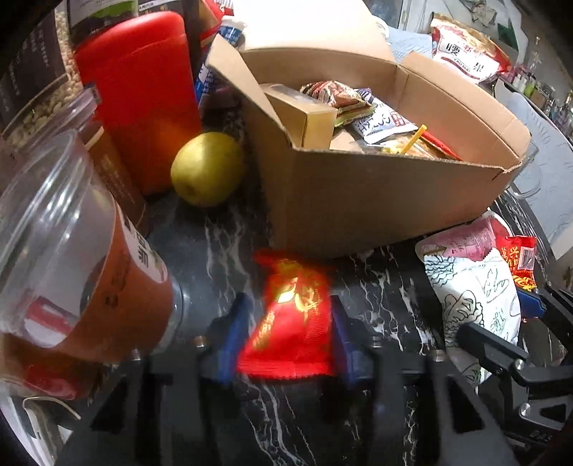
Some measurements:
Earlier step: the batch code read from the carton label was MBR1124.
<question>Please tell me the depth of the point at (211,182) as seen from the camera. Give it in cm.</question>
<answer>The z-distance from the camera to the point at (211,182) is 13.1 cm.</answer>
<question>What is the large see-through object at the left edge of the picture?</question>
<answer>A clear jar with a label</answer>
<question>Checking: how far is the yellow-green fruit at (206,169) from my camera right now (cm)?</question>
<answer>The yellow-green fruit at (206,169) is at a depth of 12.6 cm.</answer>
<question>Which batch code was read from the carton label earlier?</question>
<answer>The batch code read from the carton label was MBR1124.</answer>
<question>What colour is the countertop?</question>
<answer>The countertop is black with pale veins.</answer>
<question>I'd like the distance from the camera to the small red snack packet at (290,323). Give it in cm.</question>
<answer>The estimated depth of the small red snack packet at (290,323) from the camera is 9.0 cm.</answer>
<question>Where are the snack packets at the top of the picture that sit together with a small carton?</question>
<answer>They are in the open cardboard box.</answer>
